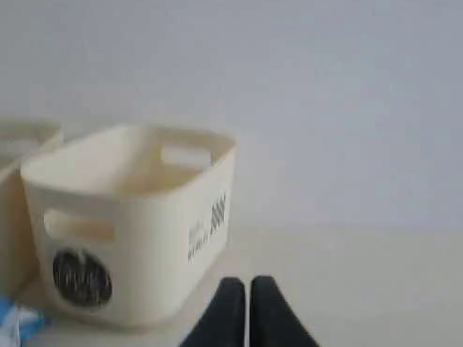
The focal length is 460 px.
[request] Can the hand, opened 20 inches, get around the circle-marked bin @ [128, 203]?
A. Yes
B. No
[reply] A.
[request] From where this photo was taken, how far away is the circle-marked bin @ [128, 203]?
A. 16 inches
B. 4 inches
C. 32 inches
D. 8 inches
[reply] A.
